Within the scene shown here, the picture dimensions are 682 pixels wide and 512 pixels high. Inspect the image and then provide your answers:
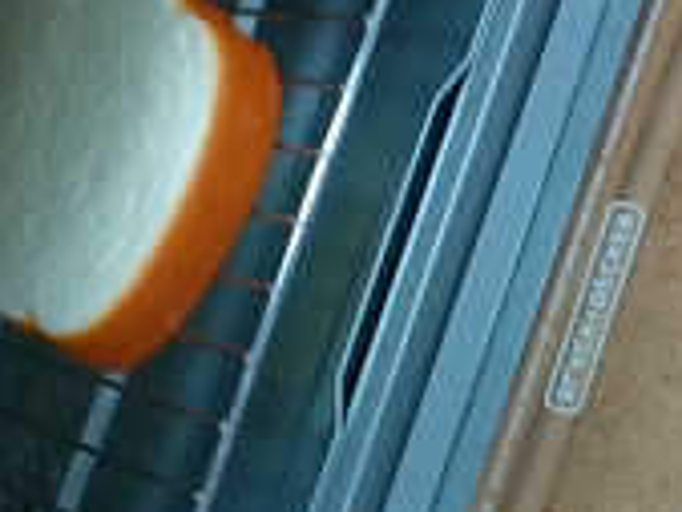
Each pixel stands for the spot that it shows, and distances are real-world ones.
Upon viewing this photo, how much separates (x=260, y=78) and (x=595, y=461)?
0.531 feet

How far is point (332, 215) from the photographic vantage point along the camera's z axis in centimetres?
39.2

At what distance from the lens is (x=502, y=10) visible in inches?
13.97

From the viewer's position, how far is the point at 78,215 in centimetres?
33.0

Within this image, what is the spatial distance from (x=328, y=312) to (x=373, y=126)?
6.1cm

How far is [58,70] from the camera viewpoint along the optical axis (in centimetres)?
35.8

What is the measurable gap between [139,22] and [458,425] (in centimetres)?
13.8

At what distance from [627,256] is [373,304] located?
71mm

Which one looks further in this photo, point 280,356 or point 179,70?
point 280,356

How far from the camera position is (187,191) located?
309 mm

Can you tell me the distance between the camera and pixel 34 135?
35.5 centimetres

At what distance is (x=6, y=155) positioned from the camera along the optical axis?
36.1cm

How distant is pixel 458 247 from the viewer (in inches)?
13.70

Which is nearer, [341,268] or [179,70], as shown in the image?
[179,70]

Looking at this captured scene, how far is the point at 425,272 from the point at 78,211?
0.309 ft

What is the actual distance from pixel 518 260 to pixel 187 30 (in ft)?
0.35

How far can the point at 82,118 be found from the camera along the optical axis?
0.34 meters

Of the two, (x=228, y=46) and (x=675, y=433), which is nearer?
(x=228, y=46)

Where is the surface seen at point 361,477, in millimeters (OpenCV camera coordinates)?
(5, 61, 336)

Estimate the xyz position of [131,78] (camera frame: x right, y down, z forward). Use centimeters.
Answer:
(-5.5, -4.6, 33.4)

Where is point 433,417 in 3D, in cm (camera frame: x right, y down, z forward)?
(2.6, 4.5, 34.0)
